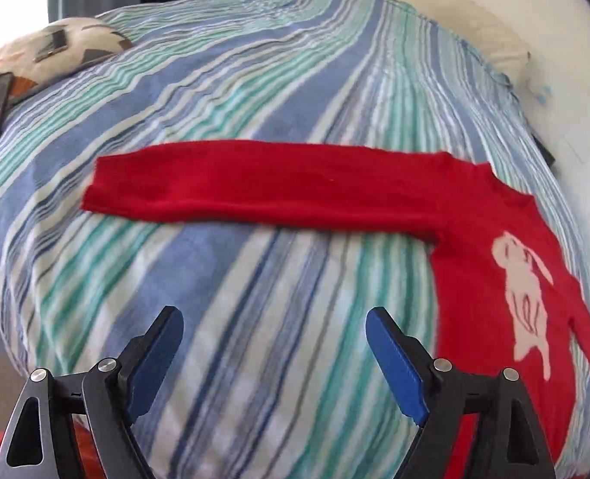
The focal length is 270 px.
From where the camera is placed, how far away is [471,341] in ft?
0.604

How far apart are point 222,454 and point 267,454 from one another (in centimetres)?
2.7

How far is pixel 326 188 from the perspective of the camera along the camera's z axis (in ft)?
0.755

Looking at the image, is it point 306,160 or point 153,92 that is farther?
point 153,92

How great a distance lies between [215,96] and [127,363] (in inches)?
12.42

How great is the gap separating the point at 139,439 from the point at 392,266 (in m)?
0.226

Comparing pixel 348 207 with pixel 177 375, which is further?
pixel 348 207

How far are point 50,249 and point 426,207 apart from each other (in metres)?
0.345

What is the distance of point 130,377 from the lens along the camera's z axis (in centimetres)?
5.9

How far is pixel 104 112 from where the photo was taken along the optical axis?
0.233 metres

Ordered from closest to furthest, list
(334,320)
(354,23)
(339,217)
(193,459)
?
1. (193,459)
2. (334,320)
3. (339,217)
4. (354,23)

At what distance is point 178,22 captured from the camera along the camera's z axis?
0.474 metres

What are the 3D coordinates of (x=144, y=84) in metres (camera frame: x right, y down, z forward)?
(-0.201, -0.215, 0.279)

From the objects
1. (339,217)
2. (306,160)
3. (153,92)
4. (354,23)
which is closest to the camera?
(339,217)

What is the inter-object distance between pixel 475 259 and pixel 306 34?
0.690m

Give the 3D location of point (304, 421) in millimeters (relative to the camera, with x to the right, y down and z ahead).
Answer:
(8, 112, 137)

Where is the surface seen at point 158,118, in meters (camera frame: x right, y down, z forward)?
(-0.153, -0.139, 0.253)

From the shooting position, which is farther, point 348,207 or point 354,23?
point 354,23

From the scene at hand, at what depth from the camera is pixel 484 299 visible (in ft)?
0.703

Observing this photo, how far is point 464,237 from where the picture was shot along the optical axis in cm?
25.3

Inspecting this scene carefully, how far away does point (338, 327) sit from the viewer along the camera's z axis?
174 millimetres

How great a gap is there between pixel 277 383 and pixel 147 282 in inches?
4.21

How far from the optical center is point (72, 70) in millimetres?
267
